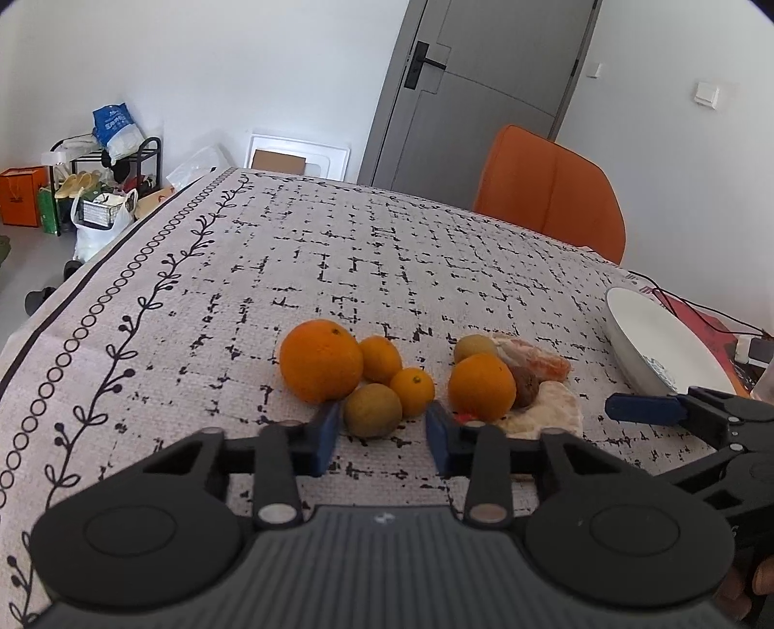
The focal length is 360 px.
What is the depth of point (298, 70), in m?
1.24
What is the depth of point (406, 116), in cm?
140.4
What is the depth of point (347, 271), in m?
0.27
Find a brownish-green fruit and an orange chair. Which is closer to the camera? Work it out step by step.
Brownish-green fruit: pixel (373, 409), depth ≈ 15.6 cm
Orange chair: pixel (552, 193), depth ≈ 76.6 cm
Comparison: 15.6 < 76.6
Closer to the camera: brownish-green fruit
